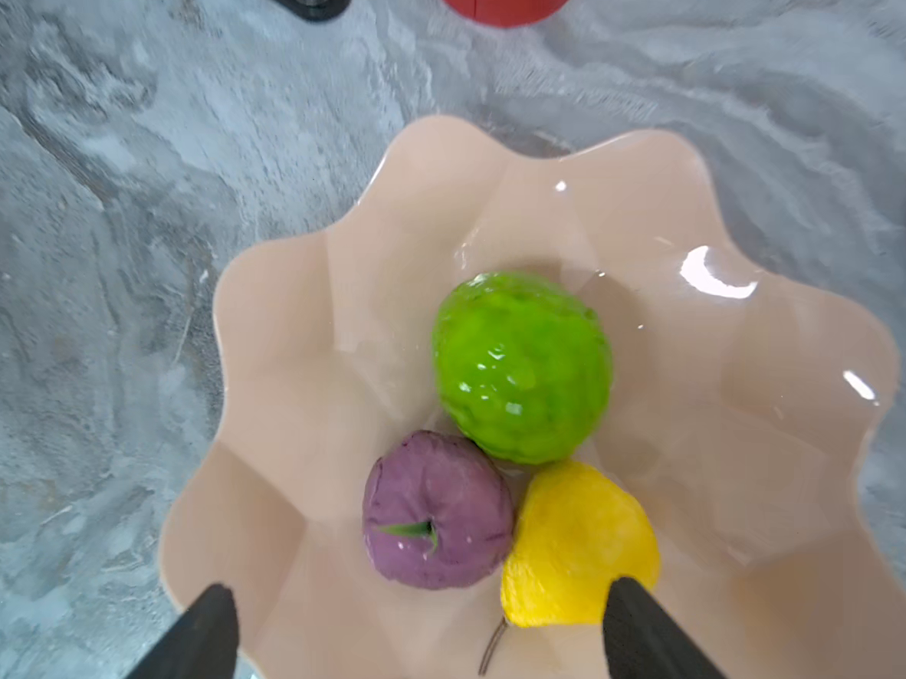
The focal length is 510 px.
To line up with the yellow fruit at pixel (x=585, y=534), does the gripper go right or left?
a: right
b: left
a
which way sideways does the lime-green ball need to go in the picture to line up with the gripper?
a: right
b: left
b
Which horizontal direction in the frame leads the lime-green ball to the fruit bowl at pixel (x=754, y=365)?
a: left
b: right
b
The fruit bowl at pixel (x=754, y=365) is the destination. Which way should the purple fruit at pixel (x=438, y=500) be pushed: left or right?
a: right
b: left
a
